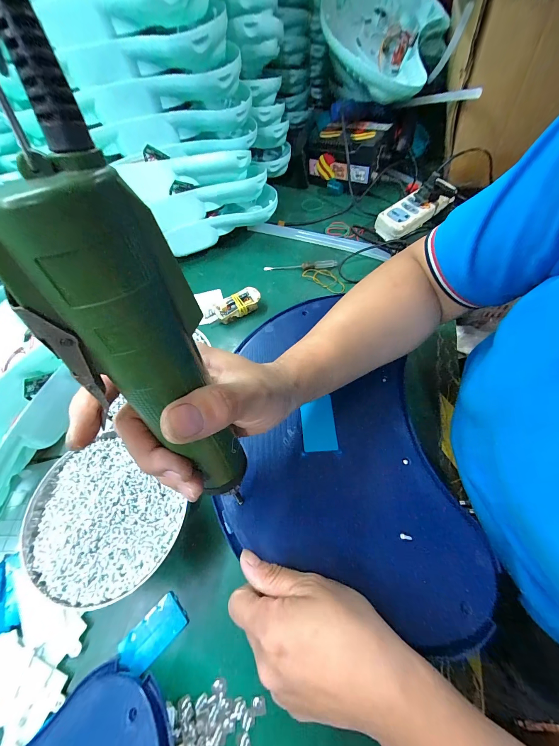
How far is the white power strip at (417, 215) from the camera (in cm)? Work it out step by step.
Edges: (384, 241), (453, 197)
Actual size across the line of sight ≈ 15.1 cm
Size in pixels = √((453 - 384)² + (241 - 197)²) = 82 px
Focal length ≈ 290 px
Depth = focal length · actual size / size in pixels = 290 · 15.1 / 82 = 53.4 cm
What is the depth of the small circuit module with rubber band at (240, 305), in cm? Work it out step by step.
Edges: (216, 316), (260, 293)
Actual size across the line of sight ≈ 8.1 cm
Size in pixels = √((260 - 216)² + (316 - 293)²) = 50 px
Depth = focal length · actual size / size in pixels = 290 · 8.1 / 50 = 47.0 cm
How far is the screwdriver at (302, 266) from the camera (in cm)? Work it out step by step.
Edges: (263, 268), (338, 264)
Actual size across the line of sight ≈ 13.5 cm
Size in pixels = √((338 - 263)² + (268 - 264)²) = 75 px
Depth = focal length · actual size / size in pixels = 290 · 13.5 / 75 = 52.2 cm
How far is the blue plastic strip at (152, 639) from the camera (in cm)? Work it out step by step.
Edges: (181, 604), (122, 668)
Actual size across the line of sight ≈ 8.1 cm
Size in pixels = √((181 - 122)² + (668 - 604)²) = 87 px
Depth = focal length · actual size / size in pixels = 290 · 8.1 / 87 = 27.0 cm
